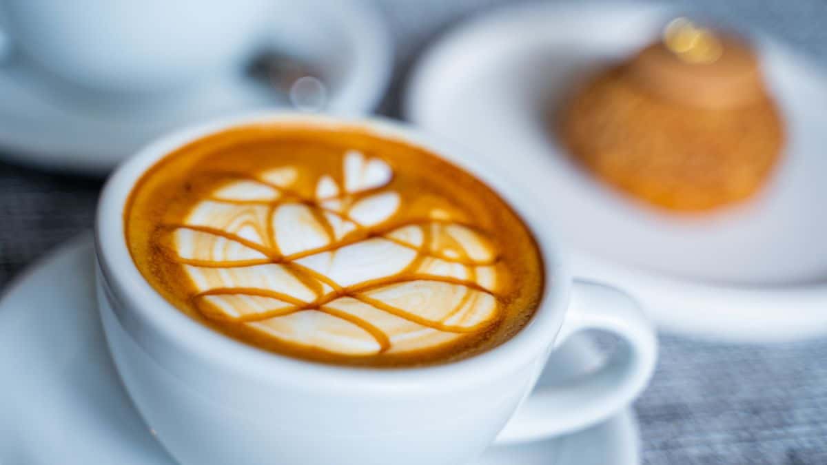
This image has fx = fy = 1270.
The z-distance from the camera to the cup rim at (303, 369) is 23.0 centimetres.
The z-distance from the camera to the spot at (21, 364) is 27.0 centimetres.
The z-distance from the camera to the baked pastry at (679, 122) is 43.6 centimetres.
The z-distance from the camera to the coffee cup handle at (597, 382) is 28.1 centimetres.
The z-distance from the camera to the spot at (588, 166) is 43.4 centimetres.
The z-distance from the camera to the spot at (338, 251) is 26.7 centimetres.
